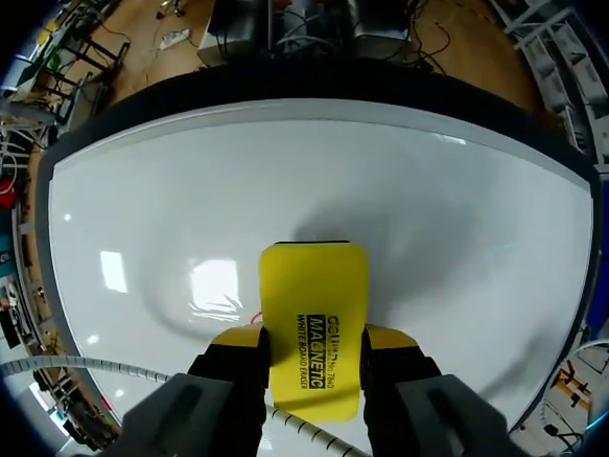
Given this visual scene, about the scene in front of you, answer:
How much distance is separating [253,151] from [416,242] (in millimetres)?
125

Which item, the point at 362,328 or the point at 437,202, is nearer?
the point at 362,328

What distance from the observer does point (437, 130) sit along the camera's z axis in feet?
0.414

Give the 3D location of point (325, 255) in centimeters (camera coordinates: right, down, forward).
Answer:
(0.8, 1.1, 8.7)

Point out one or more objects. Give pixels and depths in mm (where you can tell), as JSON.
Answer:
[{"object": "yellow eraser", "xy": [314, 282], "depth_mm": 87}, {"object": "small red trace", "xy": [256, 316]}]

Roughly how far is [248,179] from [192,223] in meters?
0.052

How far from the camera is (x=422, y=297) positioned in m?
0.138

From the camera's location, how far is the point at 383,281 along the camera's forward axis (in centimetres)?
13.9

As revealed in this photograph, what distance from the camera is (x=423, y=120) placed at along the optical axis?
12.6cm

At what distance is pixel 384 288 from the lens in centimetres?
13.9

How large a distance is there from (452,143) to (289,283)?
0.487 ft

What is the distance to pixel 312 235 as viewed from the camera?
13.9 cm

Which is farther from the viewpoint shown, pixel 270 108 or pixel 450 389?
pixel 270 108

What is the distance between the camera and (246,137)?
0.137 metres

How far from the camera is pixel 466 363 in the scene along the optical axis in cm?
14.0

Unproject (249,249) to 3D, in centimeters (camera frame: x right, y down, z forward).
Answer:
(-3.7, 1.4, 14.3)
